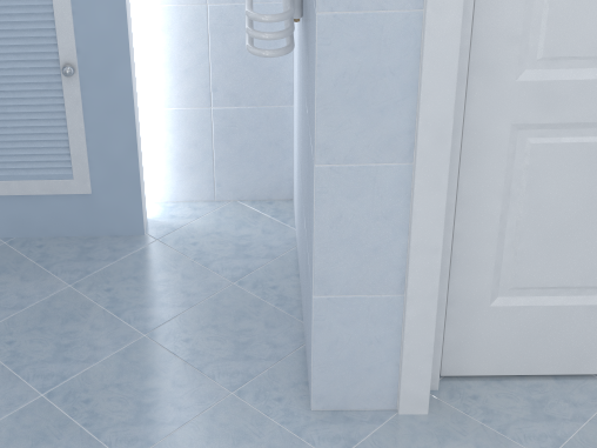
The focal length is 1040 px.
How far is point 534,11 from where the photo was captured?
2150 mm

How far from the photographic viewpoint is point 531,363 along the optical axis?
2619 mm

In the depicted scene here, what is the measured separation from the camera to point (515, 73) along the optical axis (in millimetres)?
2210

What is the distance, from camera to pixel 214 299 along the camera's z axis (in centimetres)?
291

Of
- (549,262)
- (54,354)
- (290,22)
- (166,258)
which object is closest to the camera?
(290,22)

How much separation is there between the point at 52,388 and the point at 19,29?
991 millimetres

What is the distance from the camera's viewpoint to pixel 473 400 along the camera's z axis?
257 cm

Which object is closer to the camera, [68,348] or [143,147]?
[68,348]

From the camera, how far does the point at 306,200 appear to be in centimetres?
253

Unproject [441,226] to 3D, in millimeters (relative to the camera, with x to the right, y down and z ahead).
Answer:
(301, 4, 2248)

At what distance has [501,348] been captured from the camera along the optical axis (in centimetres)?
259

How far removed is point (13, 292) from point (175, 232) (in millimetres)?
543

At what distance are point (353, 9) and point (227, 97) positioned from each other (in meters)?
1.22

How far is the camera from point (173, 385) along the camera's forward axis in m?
2.60

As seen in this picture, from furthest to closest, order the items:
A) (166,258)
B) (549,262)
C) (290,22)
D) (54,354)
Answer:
(166,258) → (54,354) → (549,262) → (290,22)

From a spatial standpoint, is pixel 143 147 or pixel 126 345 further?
pixel 143 147

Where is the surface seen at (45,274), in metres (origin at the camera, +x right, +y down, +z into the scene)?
(-0.74, 0.15, 3.00)

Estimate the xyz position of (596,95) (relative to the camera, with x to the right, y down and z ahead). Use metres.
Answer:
(0.62, -0.27, 2.25)

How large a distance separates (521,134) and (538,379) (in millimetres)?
677

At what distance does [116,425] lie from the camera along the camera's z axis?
8.10ft

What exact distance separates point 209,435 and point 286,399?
0.72 ft

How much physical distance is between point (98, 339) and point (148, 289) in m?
0.25

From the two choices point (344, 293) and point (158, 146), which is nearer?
point (344, 293)
